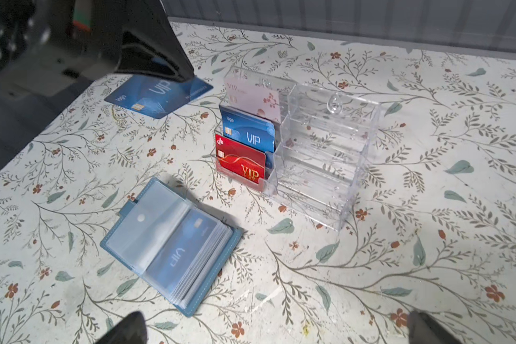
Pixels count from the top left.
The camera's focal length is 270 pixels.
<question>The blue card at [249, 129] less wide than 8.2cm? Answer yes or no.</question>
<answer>Yes.</answer>
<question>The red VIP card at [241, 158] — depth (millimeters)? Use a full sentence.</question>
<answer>Seen from the camera, the red VIP card at [241, 158] lies at a depth of 356mm.</answer>
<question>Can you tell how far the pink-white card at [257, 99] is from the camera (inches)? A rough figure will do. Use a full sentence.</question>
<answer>The range from the camera to the pink-white card at [257, 99] is 13in.</answer>
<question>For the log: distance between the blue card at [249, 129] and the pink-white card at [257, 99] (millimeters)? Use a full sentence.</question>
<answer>The straight-line distance between the blue card at [249, 129] and the pink-white card at [257, 99] is 36mm.</answer>
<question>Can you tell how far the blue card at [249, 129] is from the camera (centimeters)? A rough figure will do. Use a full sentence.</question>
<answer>Looking through the camera, the blue card at [249, 129] is about 34cm away.</answer>
